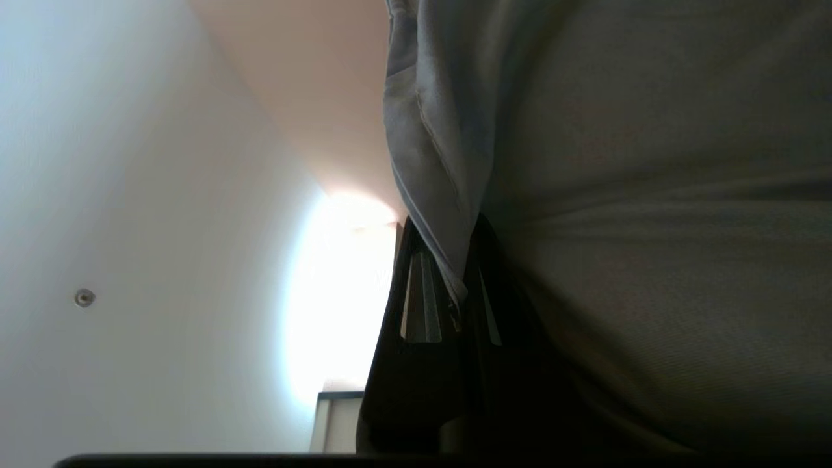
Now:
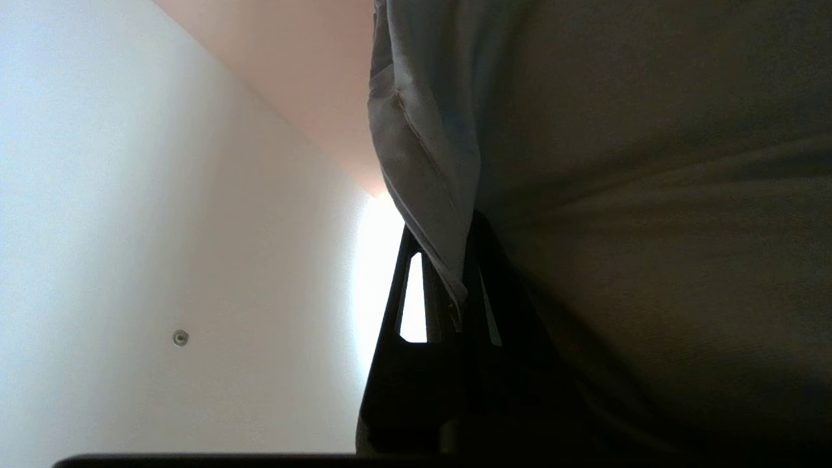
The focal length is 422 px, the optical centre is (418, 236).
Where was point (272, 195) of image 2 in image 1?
[222, 165]
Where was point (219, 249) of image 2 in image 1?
[152, 210]
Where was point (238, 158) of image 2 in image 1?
[194, 117]
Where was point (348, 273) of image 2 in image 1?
[284, 264]
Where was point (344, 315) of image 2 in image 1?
[272, 307]
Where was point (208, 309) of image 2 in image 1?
[126, 272]
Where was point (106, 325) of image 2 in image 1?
out of view
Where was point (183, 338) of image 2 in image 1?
[88, 298]
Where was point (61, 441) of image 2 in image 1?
out of view
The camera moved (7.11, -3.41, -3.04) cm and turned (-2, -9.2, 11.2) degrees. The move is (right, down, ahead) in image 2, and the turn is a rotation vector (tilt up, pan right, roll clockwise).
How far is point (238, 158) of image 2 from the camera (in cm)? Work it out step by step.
In image 1: (194, 117)
Lens distortion: small
Corrected for the turn = (194, 117) rotated by (2, 9.2, -11.2) degrees = (254, 147)
Shift in x = 254 - 238 = 16 px
Pixels from centre = 254 - 418 = -164 px
Depth = (focal length × move right - pixels from centre × move ahead) / shift = (422 × 7.11 - (-164) × (-3.04)) / 16 = (3000.42 - 498.56) / 16 = 2501.86 / 16 = 156.4 cm
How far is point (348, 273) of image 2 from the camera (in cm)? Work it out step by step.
In image 1: (284, 264)
Lens distortion: small
Corrected for the turn = (284, 264) rotated by (2, 9.2, -11.2) degrees = (362, 267)
Shift in x = 362 - 348 = 14 px
Pixels from centre = 362 - 418 = -56 px
Depth = (focal length × move right - pixels from centre × move ahead) / shift = (422 × 7.11 - (-56) × (-3.04)) / 14 = (3000.42 - 170.24) / 14 = 2830.18 / 14 = 202.2 cm
